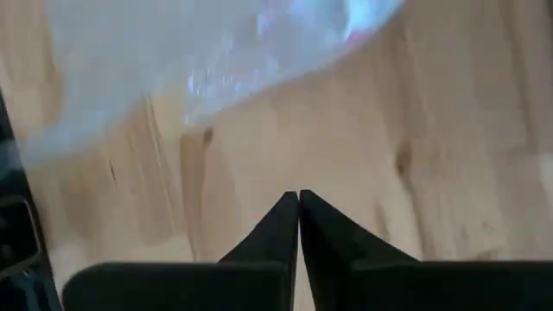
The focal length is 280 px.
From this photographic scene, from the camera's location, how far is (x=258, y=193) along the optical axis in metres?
0.217

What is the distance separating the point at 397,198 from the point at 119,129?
22.5cm

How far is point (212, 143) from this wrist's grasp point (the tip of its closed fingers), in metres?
0.123

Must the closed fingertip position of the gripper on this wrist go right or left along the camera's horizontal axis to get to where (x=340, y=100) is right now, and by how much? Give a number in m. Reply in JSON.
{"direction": "right", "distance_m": 0.042}

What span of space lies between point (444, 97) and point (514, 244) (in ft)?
0.478

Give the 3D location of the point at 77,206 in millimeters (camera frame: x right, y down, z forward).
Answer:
(-144, 36, 201)

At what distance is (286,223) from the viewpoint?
0.245 feet

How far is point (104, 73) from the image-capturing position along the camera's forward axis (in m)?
0.204

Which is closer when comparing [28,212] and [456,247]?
[28,212]

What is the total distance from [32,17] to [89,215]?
14.7cm

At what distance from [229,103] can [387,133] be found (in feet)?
0.429

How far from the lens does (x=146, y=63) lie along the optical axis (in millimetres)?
207

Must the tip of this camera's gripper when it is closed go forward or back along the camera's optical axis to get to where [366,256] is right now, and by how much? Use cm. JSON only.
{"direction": "back", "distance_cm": 5.0}

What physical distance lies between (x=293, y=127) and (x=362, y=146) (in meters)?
0.059

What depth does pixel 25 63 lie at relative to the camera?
19.7cm

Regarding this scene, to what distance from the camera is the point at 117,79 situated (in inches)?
8.06

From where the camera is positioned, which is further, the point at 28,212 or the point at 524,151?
the point at 524,151

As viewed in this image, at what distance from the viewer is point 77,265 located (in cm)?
20.1

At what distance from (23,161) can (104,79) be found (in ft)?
0.265

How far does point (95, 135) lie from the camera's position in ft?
0.665

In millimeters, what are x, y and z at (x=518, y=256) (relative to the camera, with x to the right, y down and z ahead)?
(216, 89, 247)

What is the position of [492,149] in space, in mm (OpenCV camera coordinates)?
(189, -7, 244)

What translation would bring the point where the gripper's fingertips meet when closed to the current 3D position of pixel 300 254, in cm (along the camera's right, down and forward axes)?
(0.8, 5.8, 11.1)

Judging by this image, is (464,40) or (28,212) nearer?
(28,212)

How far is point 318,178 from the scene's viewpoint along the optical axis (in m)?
0.224
